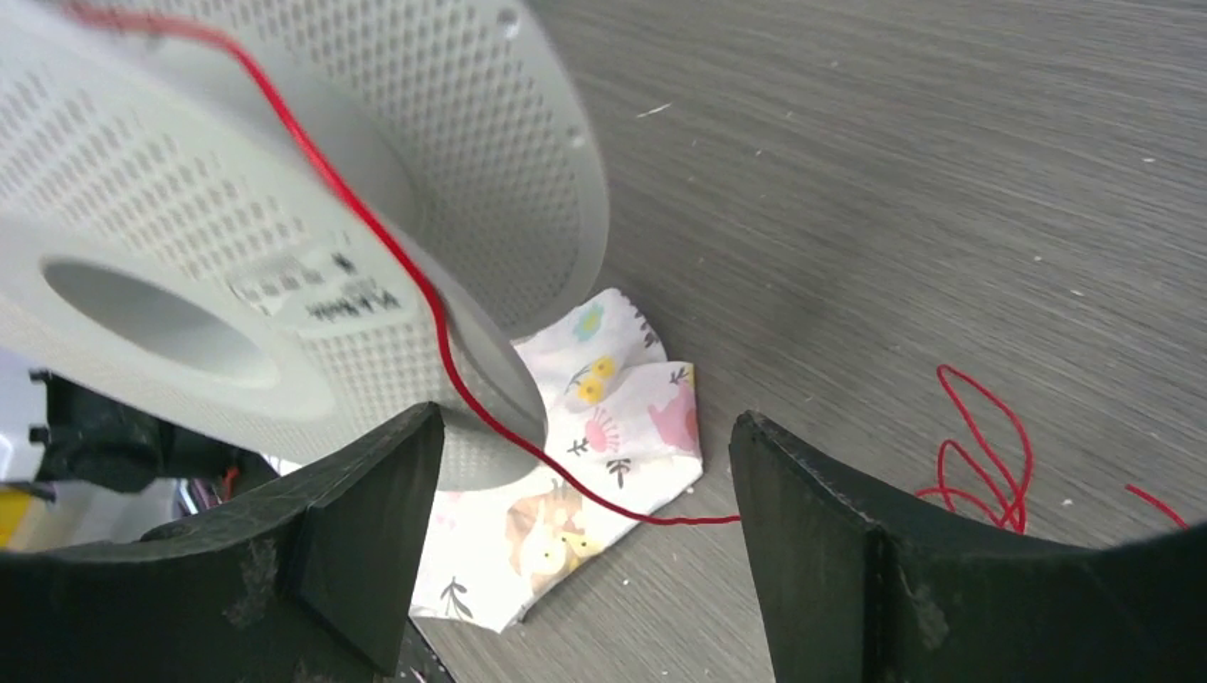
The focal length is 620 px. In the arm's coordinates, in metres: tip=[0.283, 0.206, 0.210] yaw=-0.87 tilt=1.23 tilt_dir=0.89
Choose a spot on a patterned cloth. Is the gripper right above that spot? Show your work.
Patterned cloth: at (517, 534)
Where the gripper would land: (774, 486)
Offset right in the image ≈ -0.144 m
Offset up in the image ≈ -0.021 m
Image right, in the arm's axes = (cos(yaw), sin(yaw)) = (cos(-0.87), sin(-0.87)) = (0.645, -0.764)
Image up, in the arm's axes = (-sin(yaw), cos(yaw)) = (0.764, 0.645)
Move = offset right × image right + offset up × image up = -0.144 × (0.645, -0.764) + (-0.021) × (0.764, 0.645) = (-0.109, 0.096) m
New position = tip + move = (0.283, 0.206) + (-0.109, 0.096) = (0.174, 0.302) m
Length of the move = √((-0.109)² + 0.096²) = 0.145 m
Lined up (within 0.02 m)? 0.145 ≥ 0.02, so no
